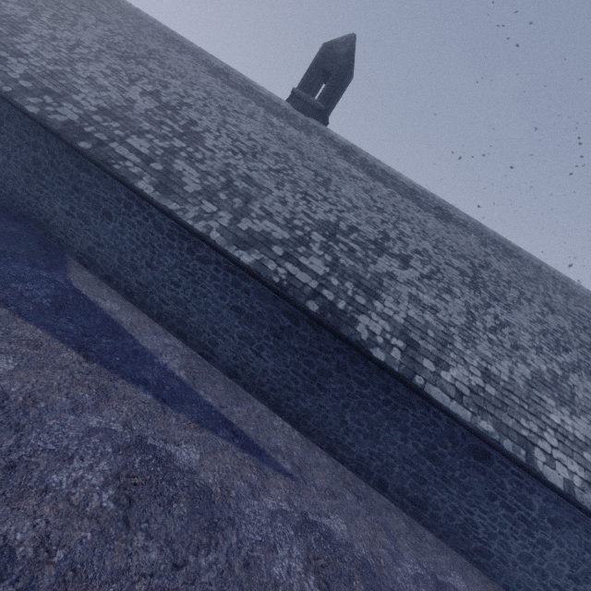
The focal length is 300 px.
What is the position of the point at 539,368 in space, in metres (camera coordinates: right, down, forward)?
(7.20, 2.16, 8.71)

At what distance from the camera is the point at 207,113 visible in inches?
450

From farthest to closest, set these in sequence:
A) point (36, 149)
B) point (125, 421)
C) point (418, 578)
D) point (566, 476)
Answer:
point (36, 149) > point (566, 476) > point (418, 578) > point (125, 421)

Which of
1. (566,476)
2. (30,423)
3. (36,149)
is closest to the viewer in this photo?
(30,423)

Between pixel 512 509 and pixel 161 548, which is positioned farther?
pixel 512 509

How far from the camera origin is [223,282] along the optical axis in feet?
26.3

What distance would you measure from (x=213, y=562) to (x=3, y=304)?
19.5ft

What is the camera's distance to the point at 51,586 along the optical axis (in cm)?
295

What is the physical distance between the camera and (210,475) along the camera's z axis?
514 cm

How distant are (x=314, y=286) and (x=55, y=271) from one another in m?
6.80

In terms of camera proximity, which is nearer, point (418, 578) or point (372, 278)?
point (418, 578)

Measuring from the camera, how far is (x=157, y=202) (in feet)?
26.2

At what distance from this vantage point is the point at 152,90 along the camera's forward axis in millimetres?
11070

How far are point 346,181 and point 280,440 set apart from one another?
378 inches

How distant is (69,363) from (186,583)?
4053 millimetres

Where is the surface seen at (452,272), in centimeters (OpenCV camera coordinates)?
(544, -78, 1021)

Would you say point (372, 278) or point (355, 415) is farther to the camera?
point (372, 278)

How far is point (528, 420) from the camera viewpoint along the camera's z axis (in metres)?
7.57

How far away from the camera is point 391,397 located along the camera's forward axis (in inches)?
293

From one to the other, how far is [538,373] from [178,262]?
10811mm

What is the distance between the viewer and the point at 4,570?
286cm

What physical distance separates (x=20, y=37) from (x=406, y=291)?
52.2ft

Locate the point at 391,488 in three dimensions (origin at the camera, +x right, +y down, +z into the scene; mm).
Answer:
(2484, 4955, 7605)
